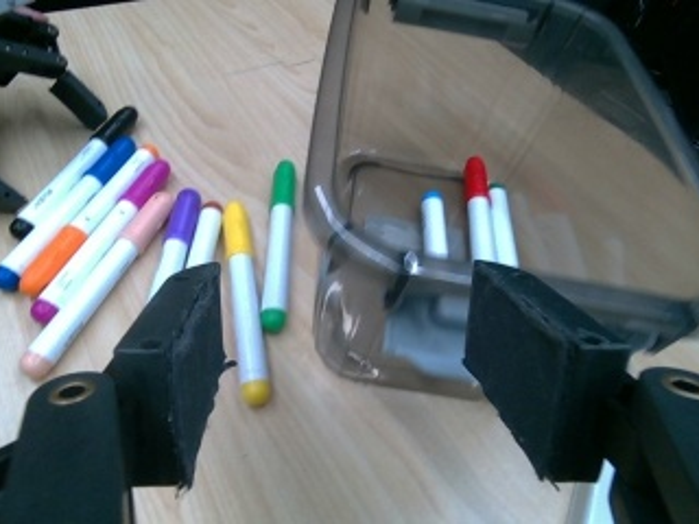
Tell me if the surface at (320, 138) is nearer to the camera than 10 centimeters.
No.
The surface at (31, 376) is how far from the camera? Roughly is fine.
22 centimeters.
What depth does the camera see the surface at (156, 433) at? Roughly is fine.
7 centimeters.
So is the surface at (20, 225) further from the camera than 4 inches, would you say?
Yes.
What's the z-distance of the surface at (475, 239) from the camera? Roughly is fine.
32 centimeters.
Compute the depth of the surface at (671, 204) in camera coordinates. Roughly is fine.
23 centimeters.
